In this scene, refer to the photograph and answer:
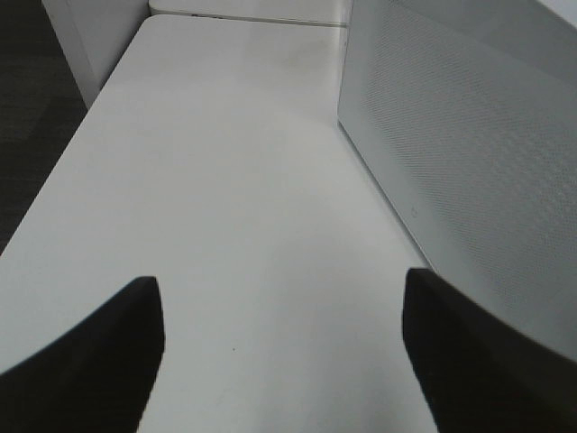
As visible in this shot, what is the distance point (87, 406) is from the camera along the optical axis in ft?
0.255

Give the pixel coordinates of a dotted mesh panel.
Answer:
(469, 135)

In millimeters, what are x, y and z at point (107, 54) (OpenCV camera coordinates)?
(-245, -195, 615)

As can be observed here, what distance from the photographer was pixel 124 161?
0.509 m

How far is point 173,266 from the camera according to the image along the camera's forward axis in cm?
41.8

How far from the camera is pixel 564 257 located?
0.251 m

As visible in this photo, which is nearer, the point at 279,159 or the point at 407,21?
the point at 407,21

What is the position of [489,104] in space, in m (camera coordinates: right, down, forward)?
(0.128, -0.059, 0.284)

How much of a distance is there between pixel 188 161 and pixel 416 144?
0.258m

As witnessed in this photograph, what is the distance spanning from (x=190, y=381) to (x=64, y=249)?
18.5 cm

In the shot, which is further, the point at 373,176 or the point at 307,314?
the point at 373,176

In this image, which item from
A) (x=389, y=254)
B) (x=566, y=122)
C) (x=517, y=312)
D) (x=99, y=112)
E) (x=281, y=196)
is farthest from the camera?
(x=99, y=112)

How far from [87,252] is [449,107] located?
34.6cm

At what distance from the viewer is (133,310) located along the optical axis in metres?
0.099

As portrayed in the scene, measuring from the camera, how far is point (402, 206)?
443 mm

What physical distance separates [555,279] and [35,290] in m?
0.407

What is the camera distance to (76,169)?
50.1 centimetres

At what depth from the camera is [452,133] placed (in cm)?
32.8
